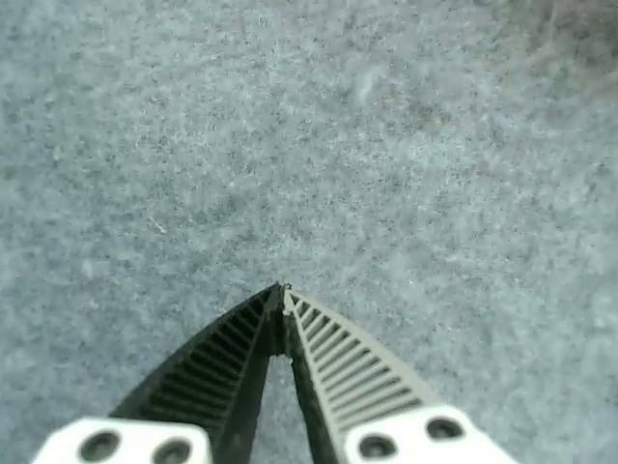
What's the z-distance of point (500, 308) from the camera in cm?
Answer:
14.2 cm
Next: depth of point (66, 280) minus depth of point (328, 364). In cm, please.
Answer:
3.8 cm
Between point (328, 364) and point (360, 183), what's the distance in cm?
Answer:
6.7 cm
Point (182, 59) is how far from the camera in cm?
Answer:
14.5 cm
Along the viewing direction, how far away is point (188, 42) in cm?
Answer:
14.5 cm
